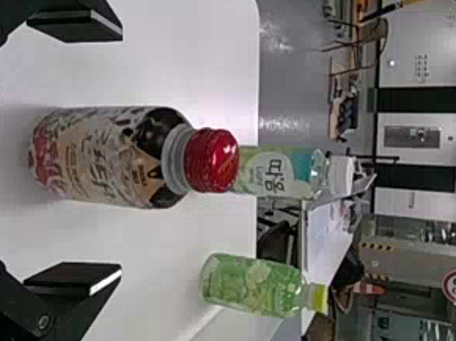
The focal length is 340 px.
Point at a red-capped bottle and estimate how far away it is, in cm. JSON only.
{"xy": [118, 156], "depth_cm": 18.7}
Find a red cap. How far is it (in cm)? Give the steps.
Position in the image: (211, 150)
Edge pixels: (209, 190), (214, 131)
Span in the image = √((214 − 209)² + (190 − 131)²) = 59 px
Physical span ≈ 3.3 cm
Depth = focal length × physical span ÷ span in the image = 340 × 3.3 ÷ 59 = 19.0 cm
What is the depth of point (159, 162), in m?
0.19
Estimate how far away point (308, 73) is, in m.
3.91
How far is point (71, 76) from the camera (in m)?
0.25
